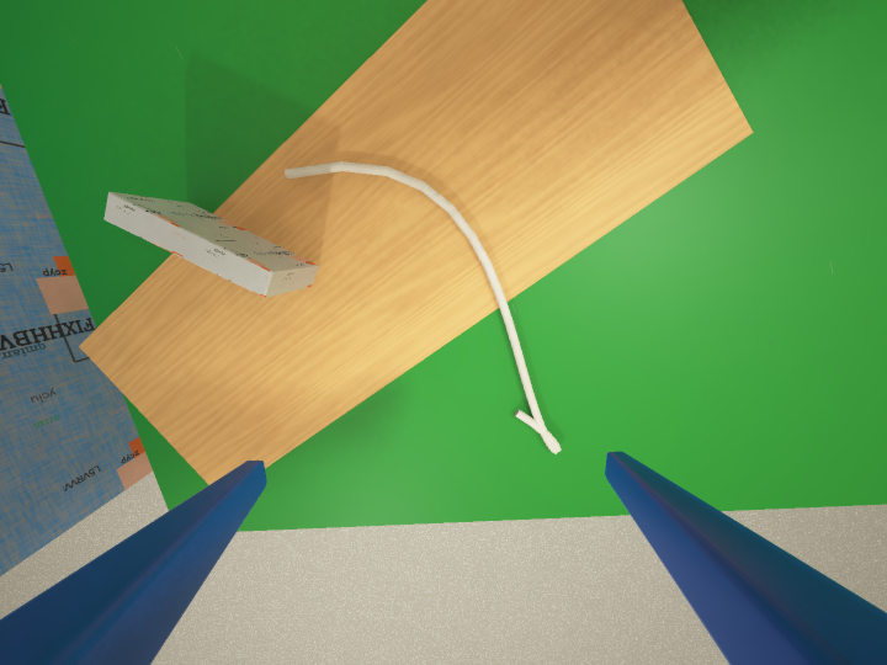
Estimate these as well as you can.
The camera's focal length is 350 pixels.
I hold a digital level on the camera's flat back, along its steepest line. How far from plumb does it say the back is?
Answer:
74°
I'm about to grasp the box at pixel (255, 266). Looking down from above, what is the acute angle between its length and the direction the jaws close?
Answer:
26°
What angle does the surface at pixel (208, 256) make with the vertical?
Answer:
90°
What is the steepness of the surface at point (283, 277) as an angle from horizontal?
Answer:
90°
